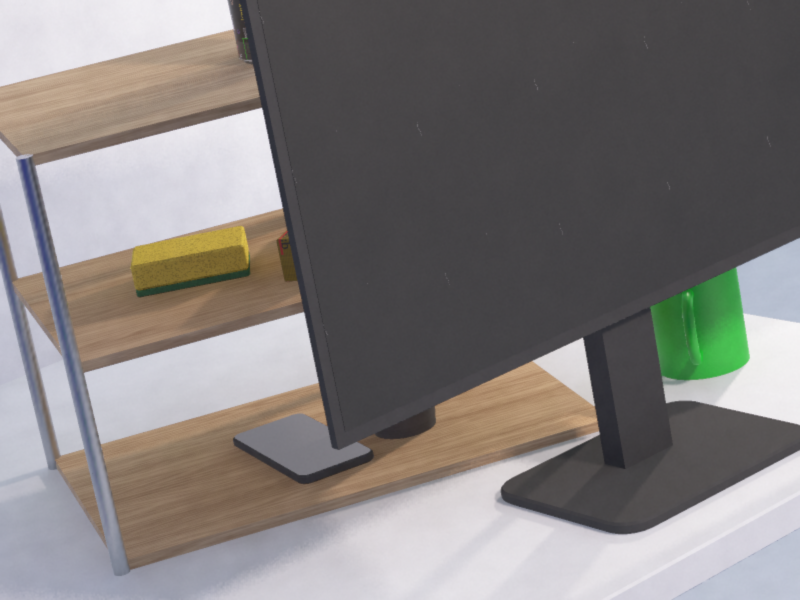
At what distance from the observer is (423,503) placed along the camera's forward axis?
219.1 cm

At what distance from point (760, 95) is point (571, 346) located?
403 mm

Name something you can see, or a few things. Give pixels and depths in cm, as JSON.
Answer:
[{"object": "monitor", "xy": [533, 213], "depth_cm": 204.3}, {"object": "mug", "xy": [702, 330], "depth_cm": 233.3}]

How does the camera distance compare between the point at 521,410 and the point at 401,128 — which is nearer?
the point at 401,128

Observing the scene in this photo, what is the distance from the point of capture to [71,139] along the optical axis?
2089mm

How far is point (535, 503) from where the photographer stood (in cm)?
212.5

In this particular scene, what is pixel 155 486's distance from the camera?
2.319 metres

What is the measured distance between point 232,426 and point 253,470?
126 mm

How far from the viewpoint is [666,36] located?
2.107 m

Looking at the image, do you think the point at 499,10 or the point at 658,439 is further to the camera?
the point at 658,439

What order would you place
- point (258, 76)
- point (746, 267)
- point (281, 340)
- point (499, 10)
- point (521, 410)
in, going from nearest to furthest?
point (258, 76), point (499, 10), point (521, 410), point (281, 340), point (746, 267)

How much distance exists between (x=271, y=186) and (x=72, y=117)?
2.428 feet

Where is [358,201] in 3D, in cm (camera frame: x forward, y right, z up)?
(193.6, -3.0, 7.2)

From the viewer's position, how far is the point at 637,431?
2.157 metres

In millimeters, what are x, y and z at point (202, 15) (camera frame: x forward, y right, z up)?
(2808, -210, 303)

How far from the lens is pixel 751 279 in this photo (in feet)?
17.907

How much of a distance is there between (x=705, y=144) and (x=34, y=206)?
1.784 feet

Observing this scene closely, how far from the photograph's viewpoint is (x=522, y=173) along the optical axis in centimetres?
203.1
